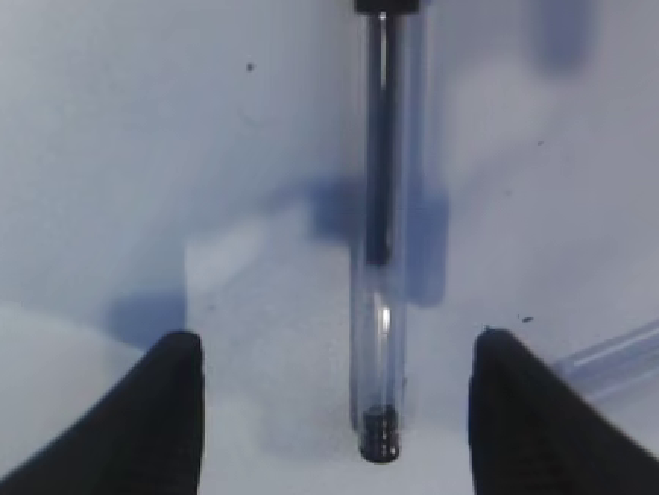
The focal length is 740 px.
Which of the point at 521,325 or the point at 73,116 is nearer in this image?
the point at 73,116

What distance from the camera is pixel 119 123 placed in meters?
0.121

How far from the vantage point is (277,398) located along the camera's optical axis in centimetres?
14.5

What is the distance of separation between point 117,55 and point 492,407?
78 millimetres

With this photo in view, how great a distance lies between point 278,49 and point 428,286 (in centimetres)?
5.3

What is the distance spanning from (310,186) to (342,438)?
0.053 m

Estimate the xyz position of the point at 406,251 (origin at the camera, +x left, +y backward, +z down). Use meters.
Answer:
(-0.014, -0.138, 0.001)

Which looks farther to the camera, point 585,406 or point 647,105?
point 647,105

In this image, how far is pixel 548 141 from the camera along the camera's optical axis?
0.443 ft

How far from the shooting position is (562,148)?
5.34 inches

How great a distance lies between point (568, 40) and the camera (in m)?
0.128

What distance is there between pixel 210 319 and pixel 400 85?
0.176 ft

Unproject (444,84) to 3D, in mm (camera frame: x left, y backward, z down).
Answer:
(-20, -127, -28)

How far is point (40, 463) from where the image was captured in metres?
0.083

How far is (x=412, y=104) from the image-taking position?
12.8 cm

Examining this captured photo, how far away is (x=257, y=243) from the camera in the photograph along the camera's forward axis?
0.435 ft

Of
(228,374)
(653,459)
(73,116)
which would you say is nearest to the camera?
(653,459)

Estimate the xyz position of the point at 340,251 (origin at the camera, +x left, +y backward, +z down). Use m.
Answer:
(-0.002, -0.136, 0.001)

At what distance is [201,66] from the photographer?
0.119 m

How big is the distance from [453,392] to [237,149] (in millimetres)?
66

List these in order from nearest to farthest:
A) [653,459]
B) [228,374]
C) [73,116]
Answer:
1. [653,459]
2. [73,116]
3. [228,374]

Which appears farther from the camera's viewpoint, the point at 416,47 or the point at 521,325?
the point at 521,325

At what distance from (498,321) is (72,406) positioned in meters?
0.081
